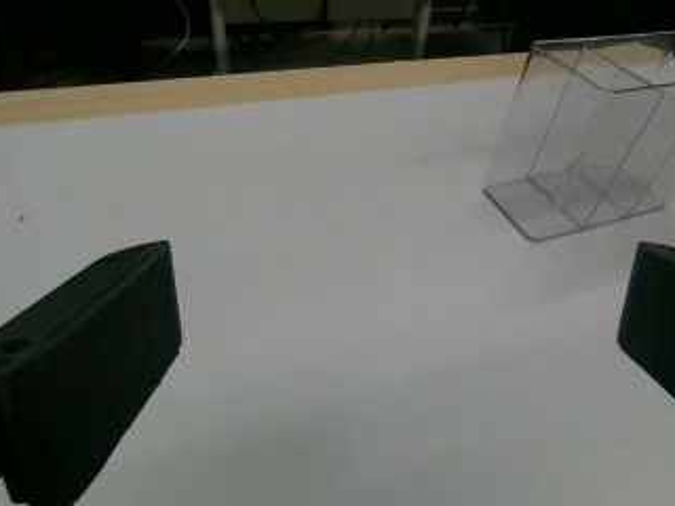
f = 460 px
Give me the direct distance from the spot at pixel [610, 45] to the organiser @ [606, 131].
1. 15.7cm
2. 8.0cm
2.
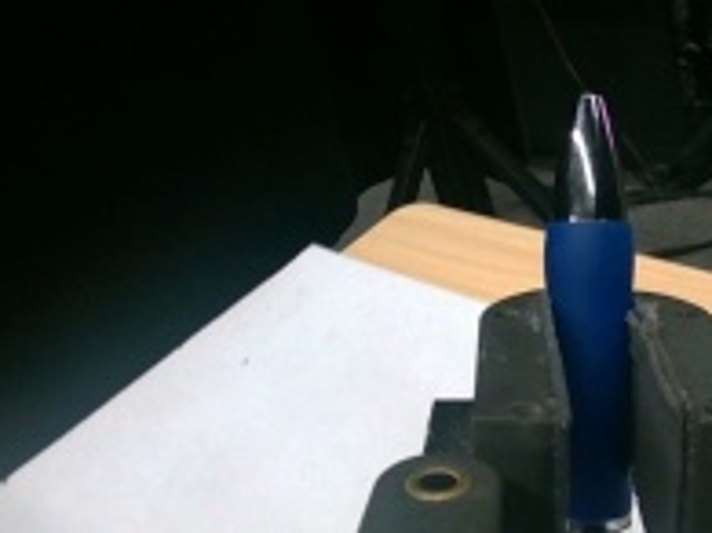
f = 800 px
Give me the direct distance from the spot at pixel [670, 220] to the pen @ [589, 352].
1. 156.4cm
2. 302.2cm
1.
